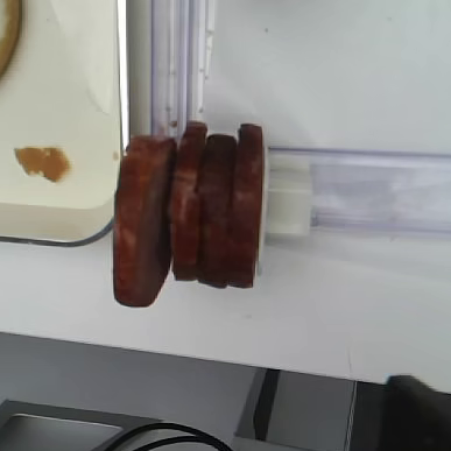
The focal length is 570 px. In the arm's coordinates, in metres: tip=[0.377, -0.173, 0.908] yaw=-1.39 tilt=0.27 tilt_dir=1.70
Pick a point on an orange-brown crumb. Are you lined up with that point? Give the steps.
Orange-brown crumb: pixel (43, 162)
Spot straight below the gripper: (244, 269)
Error right in the picture ≈ -0.102 m
Error up in the picture ≈ 0.023 m
Picture right, in the arm's axes = (cos(yaw), sin(yaw)) = (cos(-1.39), sin(-1.39)) = (0.180, -0.984)
Picture up, in the arm's axes = (-sin(yaw), cos(yaw)) = (0.984, 0.180)
Move = error right · picture right + error up · picture up = -0.102 · (0.180, -0.984) + 0.023 · (0.984, 0.180) = (0.004, 0.105) m
Goal = tip + move = (0.377, -0.173) + (0.004, 0.105) = (0.381, -0.068) m
Distance to move = √(0.004² + 0.105²) = 0.105 m
Lined up (within 0.02 m)? 0.105 ≥ 0.02, so no
